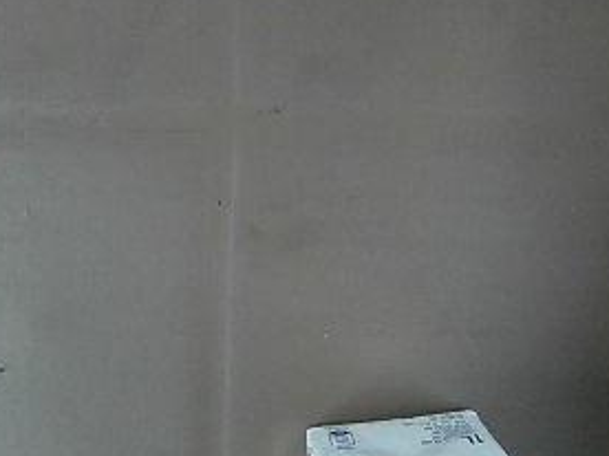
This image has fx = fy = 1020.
From where the picture was taken, the spot at column 199, row 353 is about 43.4 centimeters away.
Looking through the camera, the spot at column 360, row 98 is about 42.7 centimeters away.
The segment joining the spot at column 199, row 353 and the spot at column 585, row 307 has a length of 16.7 centimeters.
The distance separating the spot at column 217, row 106 and the spot at column 360, row 98 is roughly 5.9 centimeters.
